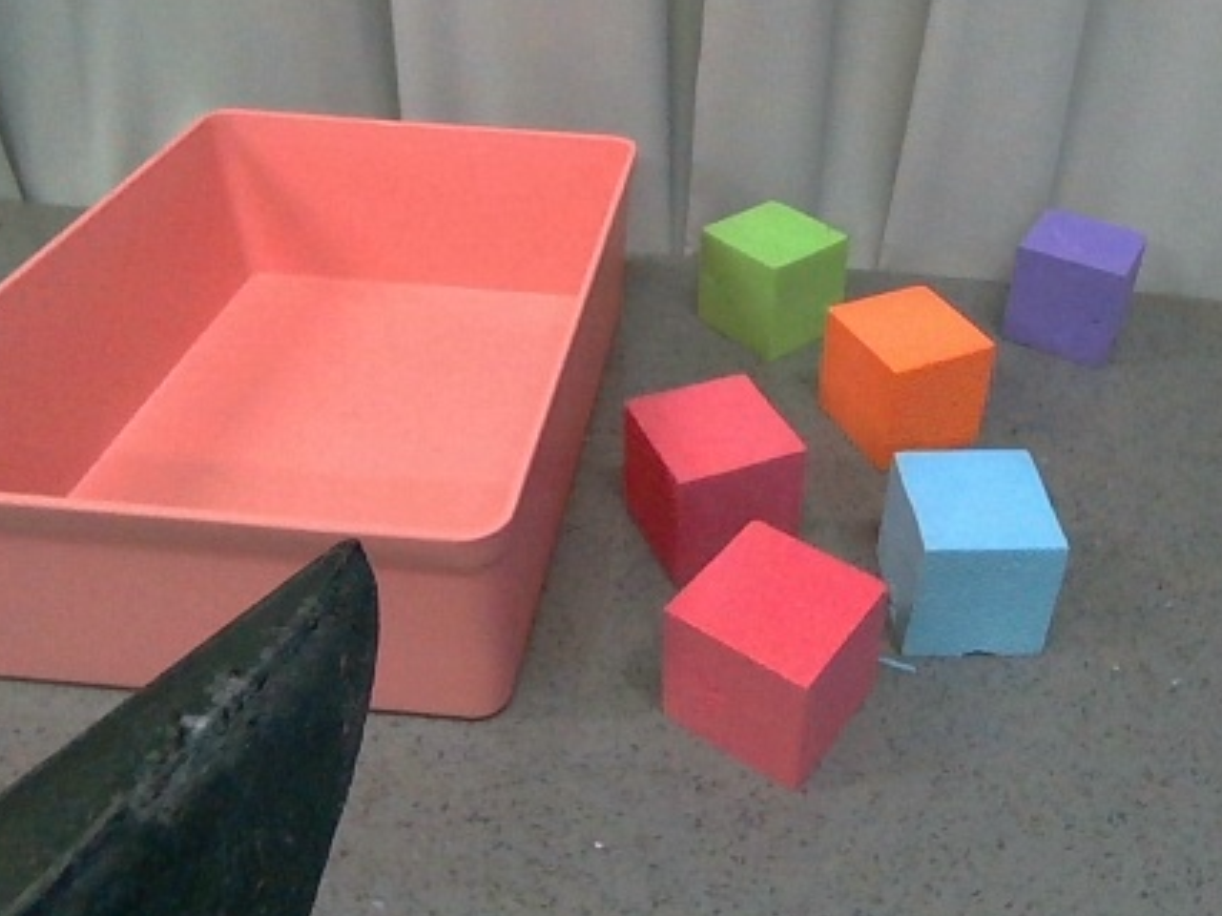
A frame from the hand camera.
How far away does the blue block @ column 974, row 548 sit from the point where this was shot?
0.432 metres
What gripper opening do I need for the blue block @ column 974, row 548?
0.078 metres
